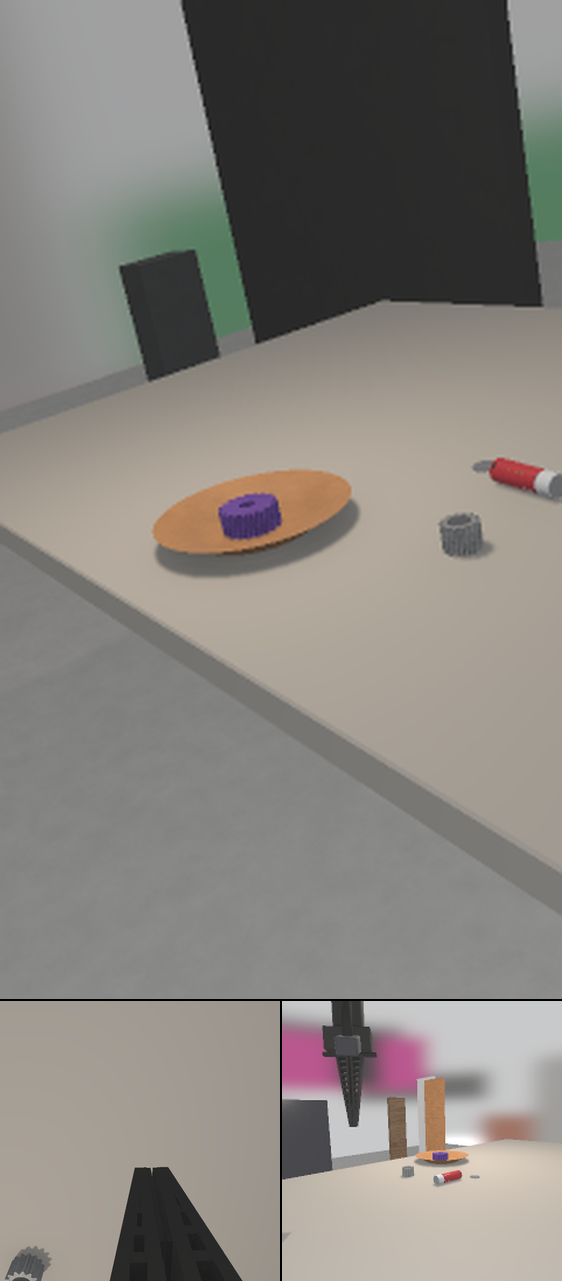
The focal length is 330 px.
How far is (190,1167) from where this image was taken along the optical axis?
0.898 ft

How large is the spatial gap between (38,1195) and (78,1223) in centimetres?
4.3

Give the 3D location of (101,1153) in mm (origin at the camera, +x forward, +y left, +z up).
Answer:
(263, 31, -10)

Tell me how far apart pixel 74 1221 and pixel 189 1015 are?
19.0cm

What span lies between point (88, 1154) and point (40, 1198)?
0.189ft

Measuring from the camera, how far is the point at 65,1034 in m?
0.228

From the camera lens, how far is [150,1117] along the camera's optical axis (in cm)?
25.5

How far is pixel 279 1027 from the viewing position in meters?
0.236

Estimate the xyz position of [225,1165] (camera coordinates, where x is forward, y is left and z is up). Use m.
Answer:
(0.275, -0.071, -0.021)

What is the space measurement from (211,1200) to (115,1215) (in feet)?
0.278

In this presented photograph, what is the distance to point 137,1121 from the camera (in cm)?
25.5

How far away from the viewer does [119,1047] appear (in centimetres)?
23.4

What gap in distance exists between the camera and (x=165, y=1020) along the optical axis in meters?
0.229

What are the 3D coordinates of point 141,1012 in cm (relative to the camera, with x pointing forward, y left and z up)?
(22.6, -0.1, 8.8)

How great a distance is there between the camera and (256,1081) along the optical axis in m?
0.250

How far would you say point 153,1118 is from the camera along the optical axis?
0.255 meters
